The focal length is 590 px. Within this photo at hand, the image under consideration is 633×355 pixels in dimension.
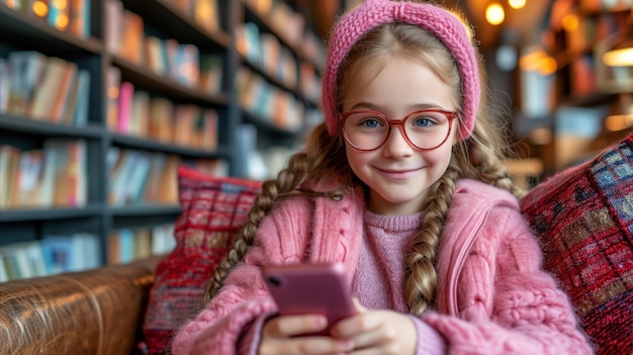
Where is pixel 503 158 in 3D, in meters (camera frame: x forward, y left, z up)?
(1.40, -0.44, 0.05)

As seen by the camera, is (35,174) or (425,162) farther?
(35,174)

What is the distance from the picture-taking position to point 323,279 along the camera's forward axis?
674 mm

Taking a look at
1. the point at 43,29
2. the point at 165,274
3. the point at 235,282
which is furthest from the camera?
the point at 43,29

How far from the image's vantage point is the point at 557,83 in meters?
5.54

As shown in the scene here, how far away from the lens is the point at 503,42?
294 inches

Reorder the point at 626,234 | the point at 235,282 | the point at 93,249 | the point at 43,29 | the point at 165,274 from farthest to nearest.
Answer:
the point at 93,249 → the point at 43,29 → the point at 165,274 → the point at 235,282 → the point at 626,234

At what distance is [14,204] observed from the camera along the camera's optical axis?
6.82 feet

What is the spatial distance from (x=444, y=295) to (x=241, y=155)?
113 inches

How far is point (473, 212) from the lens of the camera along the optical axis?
41.6 inches

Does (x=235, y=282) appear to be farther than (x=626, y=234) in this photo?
Yes

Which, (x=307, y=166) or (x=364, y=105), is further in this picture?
(x=307, y=166)

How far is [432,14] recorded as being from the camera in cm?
111

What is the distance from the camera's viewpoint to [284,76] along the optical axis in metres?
4.82

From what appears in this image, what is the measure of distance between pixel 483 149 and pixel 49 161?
1.67 m

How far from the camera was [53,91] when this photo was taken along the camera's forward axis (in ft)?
7.04

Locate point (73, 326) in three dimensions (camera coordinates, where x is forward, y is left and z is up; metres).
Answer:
(1.14, 0.47, -0.29)

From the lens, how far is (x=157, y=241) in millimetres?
3047

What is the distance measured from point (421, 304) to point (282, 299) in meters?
0.37

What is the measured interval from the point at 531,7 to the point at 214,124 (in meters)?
3.77

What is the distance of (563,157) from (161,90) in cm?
317

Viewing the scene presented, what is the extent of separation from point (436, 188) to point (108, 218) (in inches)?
64.4

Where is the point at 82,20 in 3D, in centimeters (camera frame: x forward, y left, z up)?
(227, 90, 60)
